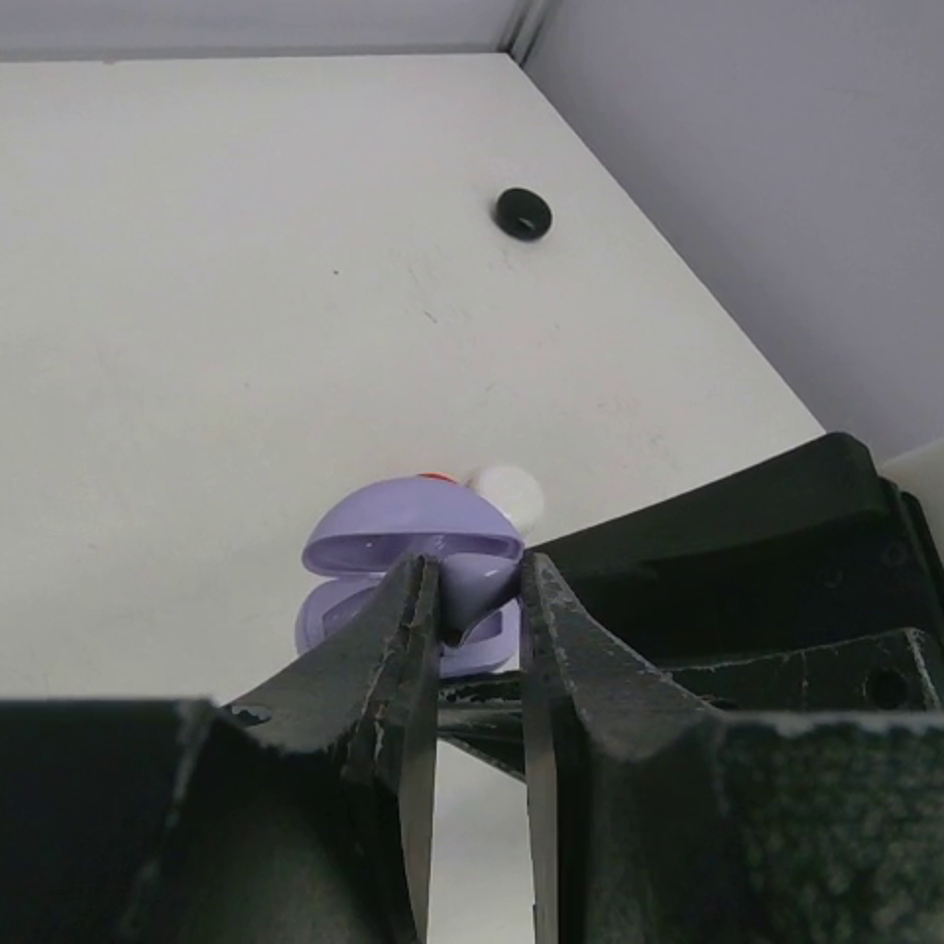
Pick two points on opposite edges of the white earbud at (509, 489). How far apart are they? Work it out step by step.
Actual span: about 4.4 cm
Opposite edges: (485, 467), (539, 516)
Apparent span = sqrt((539 - 485)^2 + (516 - 467)^2) = 73 px
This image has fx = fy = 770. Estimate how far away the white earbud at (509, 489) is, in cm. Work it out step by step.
Depth = focal length * actual span / apparent span = 770 * 4.4 / 73 = 46.4 cm
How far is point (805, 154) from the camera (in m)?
0.643
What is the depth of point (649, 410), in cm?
58.8
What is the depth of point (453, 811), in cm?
38.0
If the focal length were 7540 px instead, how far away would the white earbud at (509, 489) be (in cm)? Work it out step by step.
Depth = focal length * actual span / apparent span = 7540 * 4.4 / 73 = 454.5 cm
